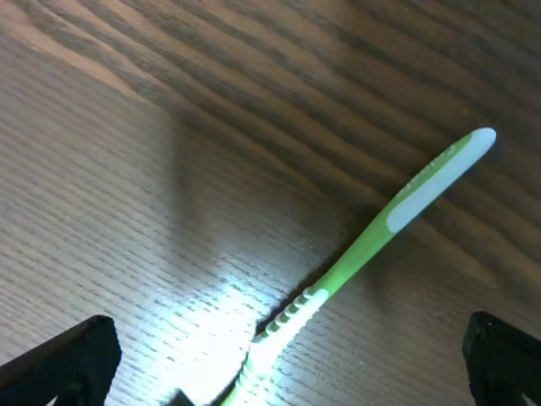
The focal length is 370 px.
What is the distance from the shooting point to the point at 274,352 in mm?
136

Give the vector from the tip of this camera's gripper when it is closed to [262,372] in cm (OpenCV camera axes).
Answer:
(-0.6, 3.1, 4.5)

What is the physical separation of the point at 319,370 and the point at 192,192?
86 millimetres

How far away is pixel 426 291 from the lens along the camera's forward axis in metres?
0.14

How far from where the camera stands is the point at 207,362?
146 millimetres

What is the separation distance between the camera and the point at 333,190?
13.7 centimetres

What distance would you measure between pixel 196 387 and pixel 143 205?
76 millimetres

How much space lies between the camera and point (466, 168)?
0.12m

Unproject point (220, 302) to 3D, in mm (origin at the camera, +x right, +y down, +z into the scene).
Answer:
(-19, 39, 144)

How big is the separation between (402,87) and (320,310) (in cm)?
9.0

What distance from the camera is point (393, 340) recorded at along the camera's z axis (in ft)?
0.46

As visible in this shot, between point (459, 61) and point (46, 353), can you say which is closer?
point (46, 353)

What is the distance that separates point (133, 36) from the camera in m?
0.14

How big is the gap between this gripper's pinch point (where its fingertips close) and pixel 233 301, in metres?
0.05

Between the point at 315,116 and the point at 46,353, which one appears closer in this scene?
the point at 46,353

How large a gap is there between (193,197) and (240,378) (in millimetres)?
73

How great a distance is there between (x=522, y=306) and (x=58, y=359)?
0.15 metres

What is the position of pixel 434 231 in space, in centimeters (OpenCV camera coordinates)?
(6.2, 1.1, 13.6)

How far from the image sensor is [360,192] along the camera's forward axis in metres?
0.14

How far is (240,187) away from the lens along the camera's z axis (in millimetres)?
139

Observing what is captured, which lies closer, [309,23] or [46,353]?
[46,353]

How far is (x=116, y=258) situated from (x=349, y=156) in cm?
9.8

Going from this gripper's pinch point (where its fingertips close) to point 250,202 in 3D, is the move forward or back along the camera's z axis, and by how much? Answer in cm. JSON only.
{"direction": "forward", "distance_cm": 4.4}

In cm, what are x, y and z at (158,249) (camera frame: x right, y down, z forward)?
(-4.3, 1.8, 14.3)

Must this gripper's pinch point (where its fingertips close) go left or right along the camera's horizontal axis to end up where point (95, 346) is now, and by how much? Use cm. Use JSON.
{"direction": "left", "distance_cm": 4.3}
